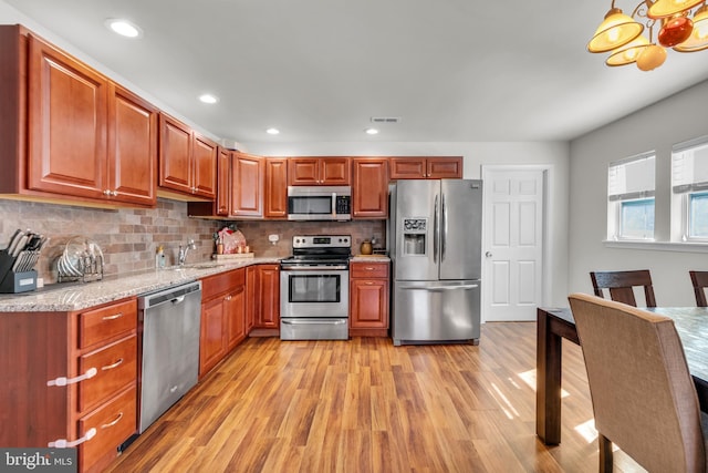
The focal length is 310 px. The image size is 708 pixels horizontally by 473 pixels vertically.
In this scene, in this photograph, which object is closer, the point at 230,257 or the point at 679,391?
the point at 679,391

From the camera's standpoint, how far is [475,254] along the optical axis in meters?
3.39

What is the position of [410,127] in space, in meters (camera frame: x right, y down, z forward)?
(0.64, -1.22, 3.51)

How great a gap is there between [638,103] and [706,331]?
8.05 ft

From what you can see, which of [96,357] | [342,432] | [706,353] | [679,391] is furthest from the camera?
[342,432]

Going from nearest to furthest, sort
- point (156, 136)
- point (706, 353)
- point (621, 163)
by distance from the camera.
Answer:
point (706, 353), point (156, 136), point (621, 163)

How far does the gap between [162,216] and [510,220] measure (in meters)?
4.06

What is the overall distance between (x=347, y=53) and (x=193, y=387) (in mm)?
2674

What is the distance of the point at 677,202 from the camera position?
8.89ft

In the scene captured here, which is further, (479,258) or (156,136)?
(479,258)

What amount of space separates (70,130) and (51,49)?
0.37 metres

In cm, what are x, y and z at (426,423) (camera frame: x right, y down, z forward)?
(46, 118, 197)

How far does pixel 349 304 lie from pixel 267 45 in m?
2.57

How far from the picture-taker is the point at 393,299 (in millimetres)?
3520

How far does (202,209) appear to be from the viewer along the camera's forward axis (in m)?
3.28

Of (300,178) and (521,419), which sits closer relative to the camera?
(521,419)

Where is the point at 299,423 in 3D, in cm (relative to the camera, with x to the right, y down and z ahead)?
(-35, 118, 198)

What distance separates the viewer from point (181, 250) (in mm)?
3008

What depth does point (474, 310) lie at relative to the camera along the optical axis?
340cm

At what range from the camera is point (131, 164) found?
2068 mm

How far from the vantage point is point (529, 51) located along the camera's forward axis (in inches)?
80.6

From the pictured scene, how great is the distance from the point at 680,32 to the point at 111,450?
318 cm

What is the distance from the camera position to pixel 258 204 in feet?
12.4
